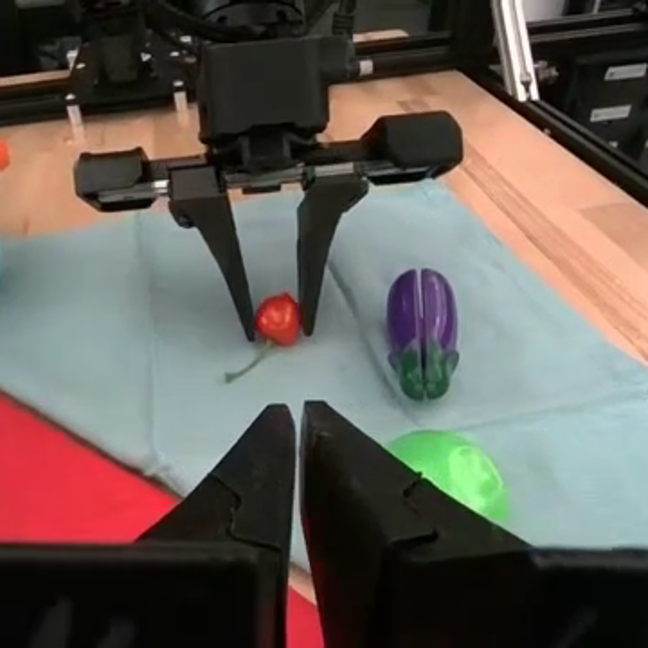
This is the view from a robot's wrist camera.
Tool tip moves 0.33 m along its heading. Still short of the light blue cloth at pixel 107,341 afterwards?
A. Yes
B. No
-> B. No
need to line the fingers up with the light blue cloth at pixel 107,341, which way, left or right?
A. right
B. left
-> B. left
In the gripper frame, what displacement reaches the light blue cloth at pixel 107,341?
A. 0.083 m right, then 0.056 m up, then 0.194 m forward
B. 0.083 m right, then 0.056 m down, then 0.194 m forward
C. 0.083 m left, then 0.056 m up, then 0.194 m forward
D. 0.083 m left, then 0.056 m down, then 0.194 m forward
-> D. 0.083 m left, then 0.056 m down, then 0.194 m forward
